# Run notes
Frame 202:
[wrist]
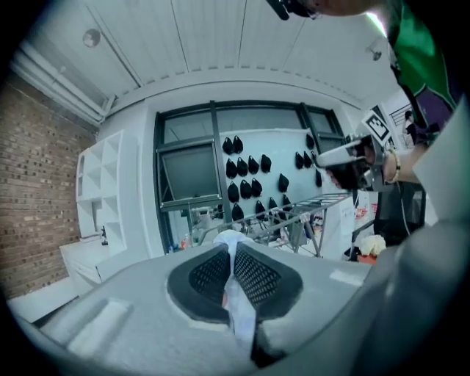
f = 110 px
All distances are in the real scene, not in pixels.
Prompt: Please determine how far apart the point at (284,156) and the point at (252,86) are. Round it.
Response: 119 centimeters

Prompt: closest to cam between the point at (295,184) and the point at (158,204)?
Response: the point at (158,204)

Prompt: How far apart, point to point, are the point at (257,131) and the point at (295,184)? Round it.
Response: 100 centimeters

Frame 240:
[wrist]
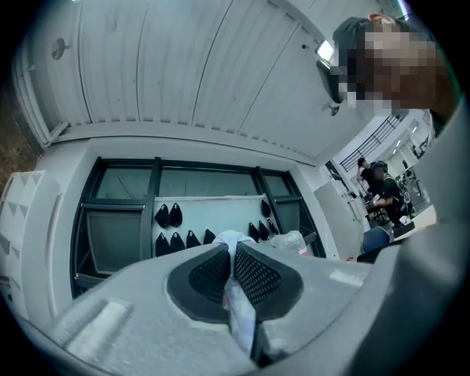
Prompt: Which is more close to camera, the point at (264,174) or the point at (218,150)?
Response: the point at (218,150)

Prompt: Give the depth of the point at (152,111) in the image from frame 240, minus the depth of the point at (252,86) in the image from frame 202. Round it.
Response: -26 centimeters

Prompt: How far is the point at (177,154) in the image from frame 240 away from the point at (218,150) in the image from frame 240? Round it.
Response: 58 centimeters

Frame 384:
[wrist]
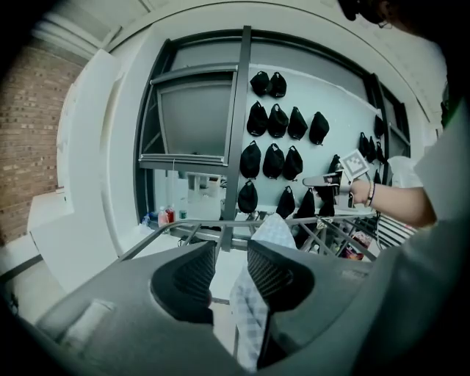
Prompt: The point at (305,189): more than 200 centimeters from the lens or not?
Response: no

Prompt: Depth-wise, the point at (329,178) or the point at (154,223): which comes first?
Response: the point at (329,178)

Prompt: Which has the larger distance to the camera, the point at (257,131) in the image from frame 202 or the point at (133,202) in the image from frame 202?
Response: the point at (257,131) in the image from frame 202

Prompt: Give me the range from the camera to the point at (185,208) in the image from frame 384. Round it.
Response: 112 centimeters

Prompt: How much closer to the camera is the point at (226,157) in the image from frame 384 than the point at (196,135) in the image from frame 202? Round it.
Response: 89 centimeters

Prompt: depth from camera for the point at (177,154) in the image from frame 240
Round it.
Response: 144 centimeters

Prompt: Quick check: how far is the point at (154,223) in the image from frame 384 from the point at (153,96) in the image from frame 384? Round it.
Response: 132 centimeters

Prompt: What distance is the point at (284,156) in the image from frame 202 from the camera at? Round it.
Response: 161 centimeters

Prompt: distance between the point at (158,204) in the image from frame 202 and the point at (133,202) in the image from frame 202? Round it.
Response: 42 centimeters

